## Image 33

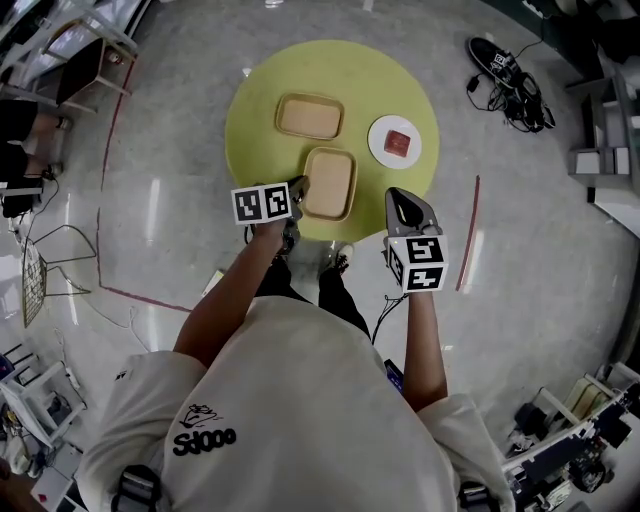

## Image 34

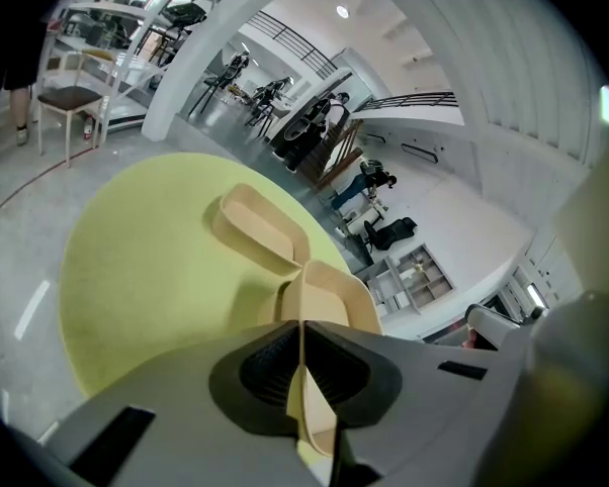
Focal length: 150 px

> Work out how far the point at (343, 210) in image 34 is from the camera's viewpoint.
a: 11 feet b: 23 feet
a
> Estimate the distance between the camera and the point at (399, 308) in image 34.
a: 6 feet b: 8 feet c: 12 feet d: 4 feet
a
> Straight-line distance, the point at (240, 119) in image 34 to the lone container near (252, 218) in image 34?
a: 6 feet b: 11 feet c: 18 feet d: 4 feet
b
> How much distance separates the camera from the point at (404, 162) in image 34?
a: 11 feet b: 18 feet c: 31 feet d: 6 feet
a
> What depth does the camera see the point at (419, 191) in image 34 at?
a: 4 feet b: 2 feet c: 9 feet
c
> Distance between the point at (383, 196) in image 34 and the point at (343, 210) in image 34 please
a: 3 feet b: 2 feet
a
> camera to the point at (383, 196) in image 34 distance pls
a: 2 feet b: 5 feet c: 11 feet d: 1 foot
c
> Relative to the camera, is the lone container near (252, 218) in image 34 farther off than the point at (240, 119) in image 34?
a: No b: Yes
a
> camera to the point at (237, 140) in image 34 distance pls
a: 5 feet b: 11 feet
a
